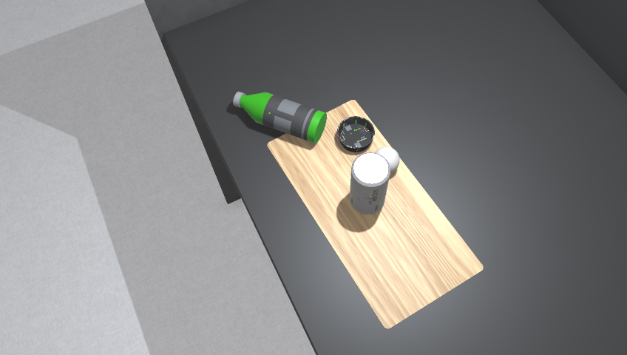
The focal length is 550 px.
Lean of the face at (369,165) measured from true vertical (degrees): 90
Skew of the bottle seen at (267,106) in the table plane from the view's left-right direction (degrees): 24
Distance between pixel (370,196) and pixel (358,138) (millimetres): 179
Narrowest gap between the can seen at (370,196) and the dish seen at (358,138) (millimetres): 65
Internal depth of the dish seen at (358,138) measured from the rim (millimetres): 18
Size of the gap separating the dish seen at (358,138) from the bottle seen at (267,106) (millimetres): 28
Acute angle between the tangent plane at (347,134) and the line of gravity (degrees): 90
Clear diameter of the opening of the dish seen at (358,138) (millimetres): 69
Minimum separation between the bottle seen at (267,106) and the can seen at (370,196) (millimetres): 114
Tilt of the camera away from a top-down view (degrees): 27
